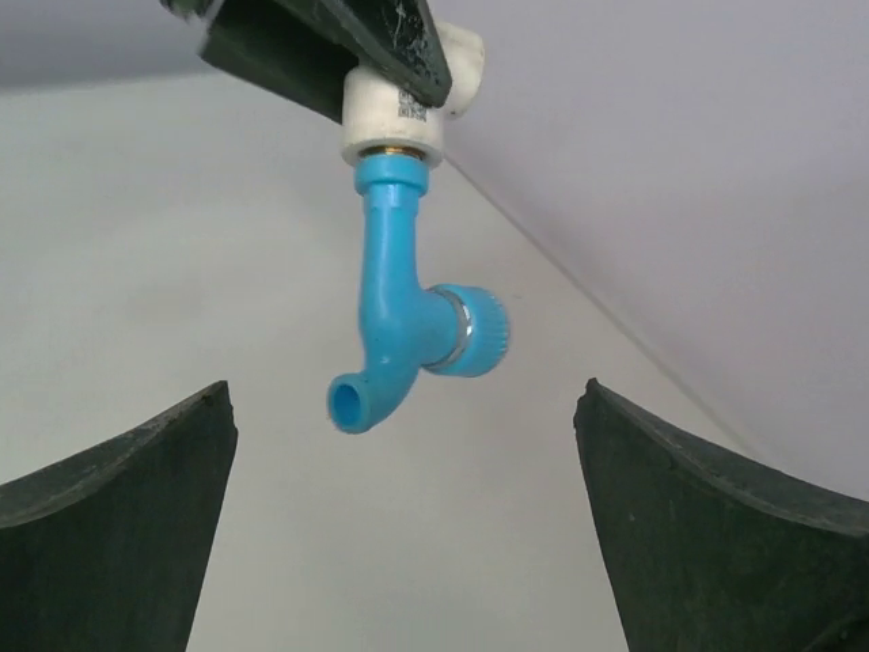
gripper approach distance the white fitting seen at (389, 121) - 9.7 cm
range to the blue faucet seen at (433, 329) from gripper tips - 6.5 cm
